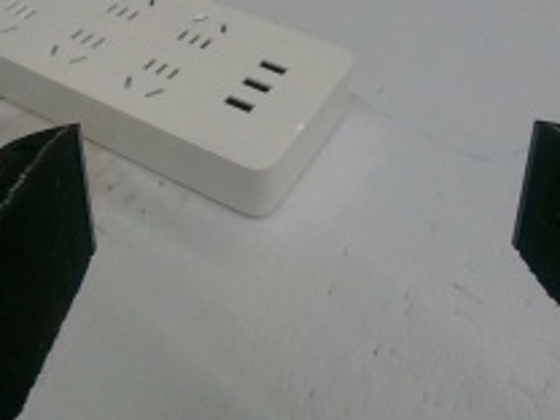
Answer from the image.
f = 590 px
the spot at pixel (149,335) depth estimate (cm): 21
sensor-to-spot at pixel (192,265) distance (cm): 22
the spot at pixel (254,9) depth estimate (cm): 33
the spot at pixel (421,257) camera distance (cm): 23
point-to-point distance the spot at pixel (149,335)–the spot at pixel (192,265) (cm): 3
